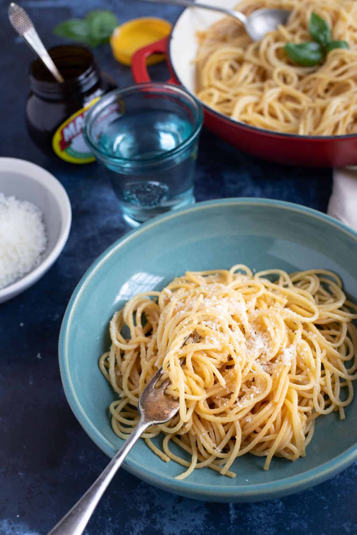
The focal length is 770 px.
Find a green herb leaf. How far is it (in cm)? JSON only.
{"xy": [89, 28], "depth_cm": 74.9}
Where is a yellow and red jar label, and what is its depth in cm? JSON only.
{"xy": [73, 138], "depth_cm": 62.5}
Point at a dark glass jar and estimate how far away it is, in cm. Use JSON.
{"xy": [64, 102], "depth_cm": 60.7}
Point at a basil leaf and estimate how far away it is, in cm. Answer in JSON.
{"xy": [305, 53], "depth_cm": 63.9}
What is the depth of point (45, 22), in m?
0.791
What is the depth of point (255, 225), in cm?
54.9
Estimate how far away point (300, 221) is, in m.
0.534
